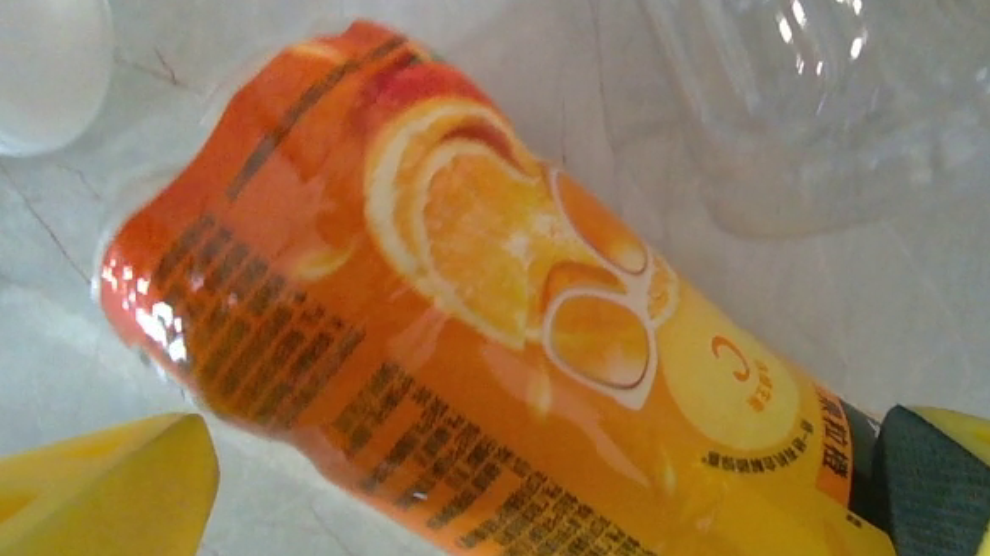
In the approach direction, what's the distance between the fingertips and the white cap at (44,26)? Roughly is fine.
=> ~5 centimetres
What vertical jog, in the gripper frame, puts the fingertips in line with the orange-labelled bottle at (492,346)? Roughly is fine.
=> Up 2 centimetres
teleop check: sideways distance from claw to the white cap at (44,26)? Roughly is fine.
=> Left 9 centimetres
From the camera's perspective on the wrist, up or down to point at the white cap at (44,26)?
=> Up
